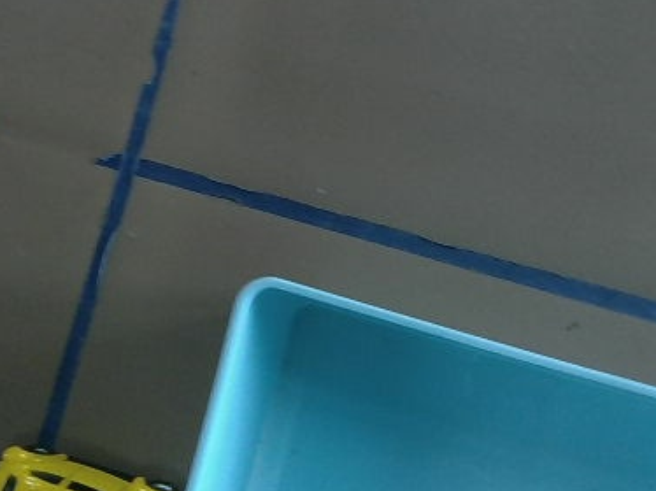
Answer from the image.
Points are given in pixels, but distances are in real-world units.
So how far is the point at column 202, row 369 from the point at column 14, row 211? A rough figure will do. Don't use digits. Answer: Fourteen centimetres.
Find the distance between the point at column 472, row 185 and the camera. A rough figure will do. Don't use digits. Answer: Forty-two centimetres.
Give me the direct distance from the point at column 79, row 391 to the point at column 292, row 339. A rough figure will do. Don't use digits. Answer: Twelve centimetres.
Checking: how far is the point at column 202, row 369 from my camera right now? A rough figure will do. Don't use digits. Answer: Forty-three centimetres.
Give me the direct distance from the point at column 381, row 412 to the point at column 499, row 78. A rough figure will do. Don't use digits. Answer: Eighteen centimetres.
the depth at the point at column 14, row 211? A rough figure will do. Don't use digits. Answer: Forty-five centimetres.
